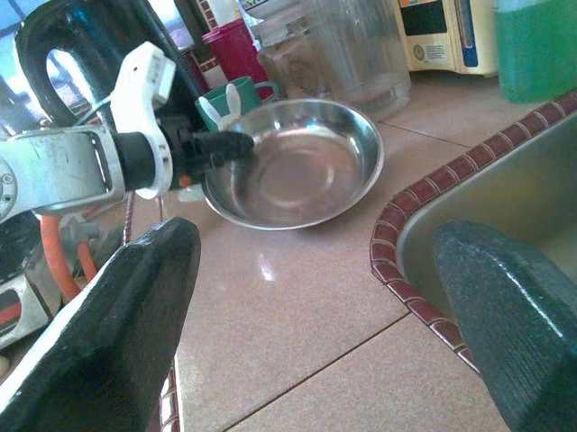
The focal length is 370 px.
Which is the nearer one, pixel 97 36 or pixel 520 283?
pixel 520 283

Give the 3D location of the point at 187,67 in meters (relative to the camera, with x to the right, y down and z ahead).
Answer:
(-0.147, -0.212, 0.523)

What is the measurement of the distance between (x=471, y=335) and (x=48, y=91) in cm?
49.7

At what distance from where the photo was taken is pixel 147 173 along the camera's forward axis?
0.283m

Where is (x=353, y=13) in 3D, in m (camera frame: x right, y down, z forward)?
(0.071, -0.217, 0.390)

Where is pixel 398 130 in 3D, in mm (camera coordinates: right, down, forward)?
(118, -89, 390)

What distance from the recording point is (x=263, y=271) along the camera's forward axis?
284 millimetres

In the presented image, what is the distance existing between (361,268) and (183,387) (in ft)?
0.445

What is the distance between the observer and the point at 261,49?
0.495 metres

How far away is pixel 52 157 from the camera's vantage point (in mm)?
247

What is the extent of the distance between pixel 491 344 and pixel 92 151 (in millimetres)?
269

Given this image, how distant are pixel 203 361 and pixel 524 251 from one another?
0.211 m

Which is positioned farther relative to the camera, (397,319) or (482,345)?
(397,319)

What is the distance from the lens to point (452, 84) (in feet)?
1.392

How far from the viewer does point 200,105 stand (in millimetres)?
465

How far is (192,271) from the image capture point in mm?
94

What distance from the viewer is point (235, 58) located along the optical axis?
754 mm

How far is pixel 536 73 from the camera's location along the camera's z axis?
1.018 ft

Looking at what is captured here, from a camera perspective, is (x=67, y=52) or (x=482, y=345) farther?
(x=67, y=52)

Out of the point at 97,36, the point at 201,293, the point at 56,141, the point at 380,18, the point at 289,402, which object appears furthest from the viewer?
the point at 97,36

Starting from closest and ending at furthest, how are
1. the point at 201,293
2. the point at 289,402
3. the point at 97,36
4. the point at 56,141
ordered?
the point at 289,402 → the point at 56,141 → the point at 201,293 → the point at 97,36

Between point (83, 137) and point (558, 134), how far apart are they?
382mm

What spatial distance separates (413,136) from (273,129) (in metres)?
0.143
